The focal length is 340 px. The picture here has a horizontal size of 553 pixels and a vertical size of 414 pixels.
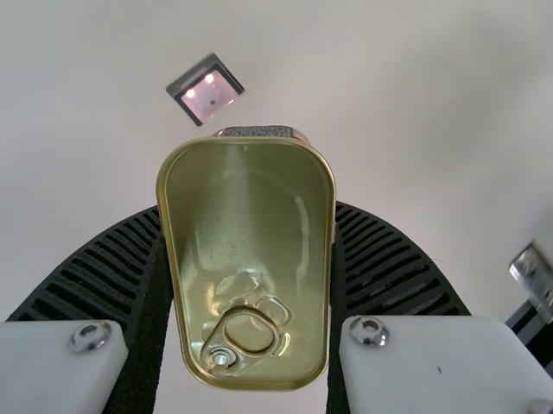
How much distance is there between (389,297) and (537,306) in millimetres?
361

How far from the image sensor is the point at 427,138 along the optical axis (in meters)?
0.347

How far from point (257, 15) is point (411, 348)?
0.362 meters

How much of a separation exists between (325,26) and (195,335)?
337 mm

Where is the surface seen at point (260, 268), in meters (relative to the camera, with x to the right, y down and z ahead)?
(-0.005, 0.022, 0.112)

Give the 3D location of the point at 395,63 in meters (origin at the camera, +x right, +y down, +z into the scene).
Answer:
(0.125, -0.145, 0.351)

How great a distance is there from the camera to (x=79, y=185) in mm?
320

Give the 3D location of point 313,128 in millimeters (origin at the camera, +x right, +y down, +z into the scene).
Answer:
(37, -73, 340)

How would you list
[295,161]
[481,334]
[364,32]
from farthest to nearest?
[364,32] → [295,161] → [481,334]

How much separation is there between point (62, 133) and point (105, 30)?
0.367 ft

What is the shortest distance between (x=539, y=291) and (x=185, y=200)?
39.1 centimetres

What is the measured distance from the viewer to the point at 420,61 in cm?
35.4

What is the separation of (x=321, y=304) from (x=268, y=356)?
0.089 ft

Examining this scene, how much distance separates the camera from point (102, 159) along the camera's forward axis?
0.324 metres

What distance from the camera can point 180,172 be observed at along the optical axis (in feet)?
0.339

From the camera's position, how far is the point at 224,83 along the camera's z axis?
338mm

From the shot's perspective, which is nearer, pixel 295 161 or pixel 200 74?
pixel 295 161

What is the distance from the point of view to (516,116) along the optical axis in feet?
1.170

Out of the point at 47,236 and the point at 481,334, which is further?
the point at 47,236

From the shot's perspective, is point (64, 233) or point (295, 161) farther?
point (64, 233)

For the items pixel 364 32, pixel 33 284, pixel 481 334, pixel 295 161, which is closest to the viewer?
pixel 481 334

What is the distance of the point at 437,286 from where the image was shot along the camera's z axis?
0.084 meters

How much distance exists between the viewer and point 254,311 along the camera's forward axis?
114 millimetres
